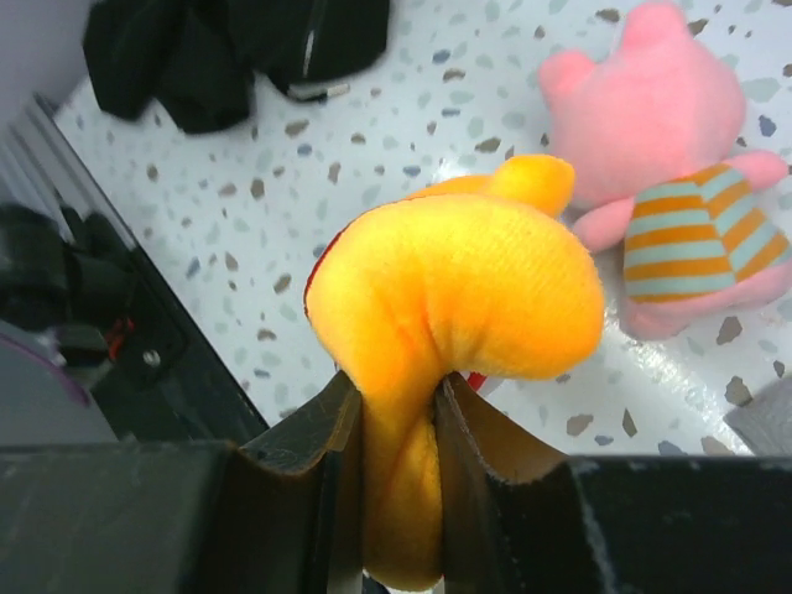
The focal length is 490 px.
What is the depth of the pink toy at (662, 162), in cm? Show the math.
Physical span ≈ 16.3 cm
Opposite edges: (609, 59), (735, 305)
Span in the image = √((735 − 609)² + (305 − 59)²) = 276 px
Depth = focal length × physical span ÷ span in the image = 490 × 16.3 ÷ 276 = 28.9 cm
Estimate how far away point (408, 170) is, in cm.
40.8
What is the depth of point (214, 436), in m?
0.424
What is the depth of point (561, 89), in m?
0.304
